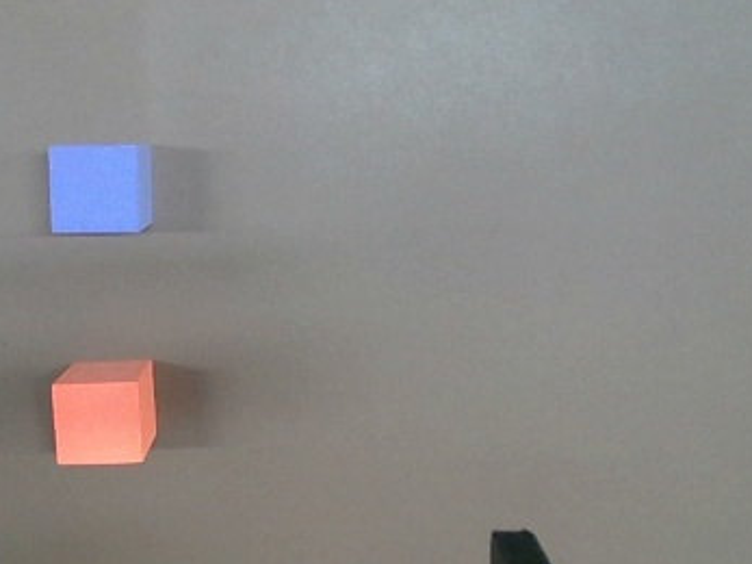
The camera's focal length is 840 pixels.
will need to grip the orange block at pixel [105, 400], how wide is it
7.0cm.
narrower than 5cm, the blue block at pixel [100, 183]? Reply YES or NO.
NO.
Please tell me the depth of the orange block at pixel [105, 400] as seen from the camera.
59.2cm.
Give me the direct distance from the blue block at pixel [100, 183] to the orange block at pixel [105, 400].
15.3cm.
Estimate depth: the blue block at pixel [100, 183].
56.7cm.
